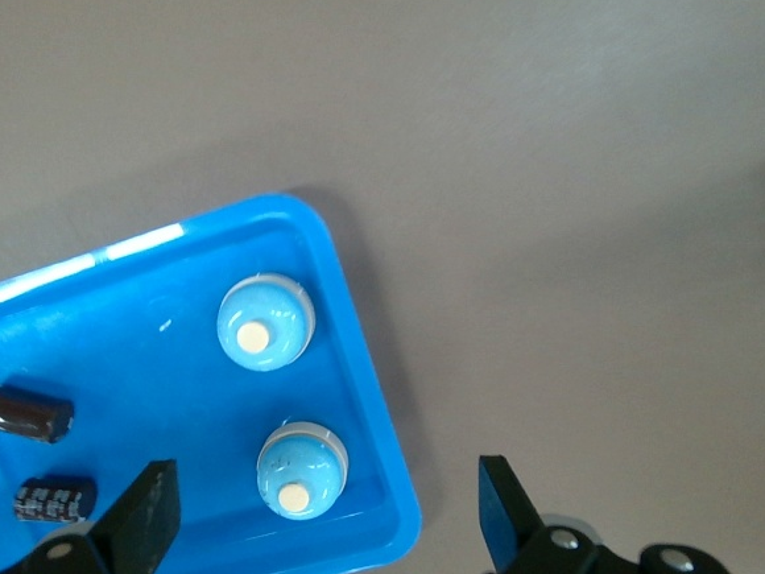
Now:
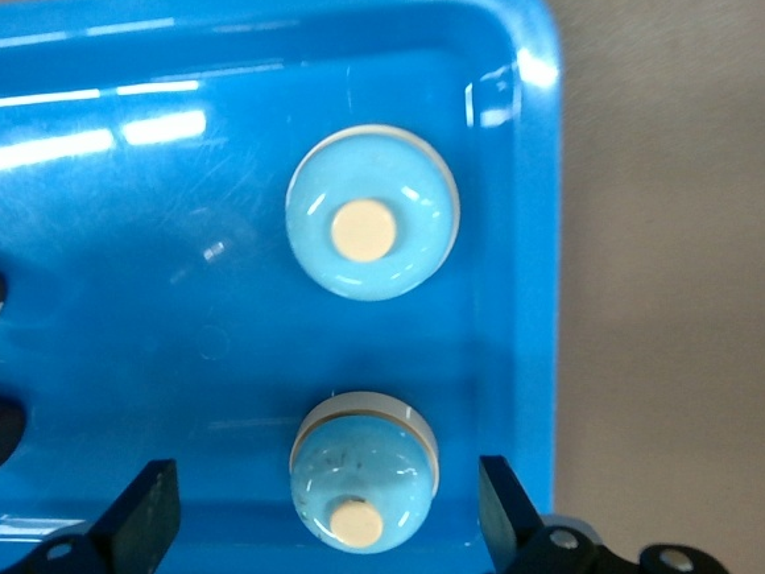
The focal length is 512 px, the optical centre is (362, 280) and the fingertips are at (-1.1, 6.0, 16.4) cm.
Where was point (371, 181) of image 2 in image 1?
[252, 311]
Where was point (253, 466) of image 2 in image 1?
[240, 486]
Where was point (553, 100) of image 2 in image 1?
[332, 252]
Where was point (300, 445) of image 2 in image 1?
[260, 462]
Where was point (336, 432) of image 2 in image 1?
[277, 449]
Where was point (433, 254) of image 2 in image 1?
[297, 337]
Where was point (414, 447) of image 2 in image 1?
[324, 449]
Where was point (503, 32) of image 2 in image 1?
[295, 227]
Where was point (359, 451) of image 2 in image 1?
[288, 455]
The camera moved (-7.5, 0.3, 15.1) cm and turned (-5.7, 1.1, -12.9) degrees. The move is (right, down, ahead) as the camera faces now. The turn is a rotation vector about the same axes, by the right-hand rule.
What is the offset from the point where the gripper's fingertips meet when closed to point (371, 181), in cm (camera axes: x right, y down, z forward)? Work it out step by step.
In image 1: (252, 311)
Lens distortion: small
With the camera's turn undone = (252, 311) rotated by (5.7, -1.1, 12.9) degrees = (243, 234)
Shift in x = 243 - 371 = -128 px
Pixels from centre = 243 - 362 = -119 px
Depth = (focal length * move right - pixels from centre * move ahead) / shift = (512 * (-7.5) - (-119) * 15.1) / (-128) = (-3840 - (-1796.9)) / (-128) = -2043.1 / (-128) = 16.0 cm
Right of the camera = (x - centre x) * depth / focal length = (371 - 362) * 16.0 / 512 = 0.3 cm
Down from the camera = (y - centre y) * depth / focal length = (181 - 280) * 16.0 / 512 = -3.1 cm
From the fingertips = (right, down, depth) - fingertips = (0.3, -3.1, 16.0) - (-1.1, 6.0, 16.4) = (1.4, -9.1, -0.4) cm
Would the fingertips close on that exact spot? no
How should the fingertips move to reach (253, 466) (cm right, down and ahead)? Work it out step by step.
In image 1: (240, 486)
Lens distortion: small
With the camera's turn undone = (240, 486) rotated by (5.7, -1.1, 12.9) degrees = (197, 398)
Shift in y = 398 - 466 = -68 px
Pixels from centre = 398 - 280 = 118 px
Depth = (focal length * move down - pixels from centre * move ahead) / shift = (512 * 0.3 - 118 * 15.1) / (-68) = (153.6 - 1781.8) / (-68) = -1628.2 / (-68) = 23.9 cm
Right of the camera = (x - centre x) * depth / focal length = (253 - 362) * 23.9 / 512 = -5.1 cm
Down from the camera = (y - centre y) * depth / focal length = (466 - 280) * 23.9 / 512 = 8.7 cm
From the fingertips = (right, down, depth) - fingertips = (-5.1, 8.7, 23.9) - (-1.1, 6.0, 16.4) = (-4.0, 2.7, 7.5) cm
Would the fingertips close on that exact spot? no
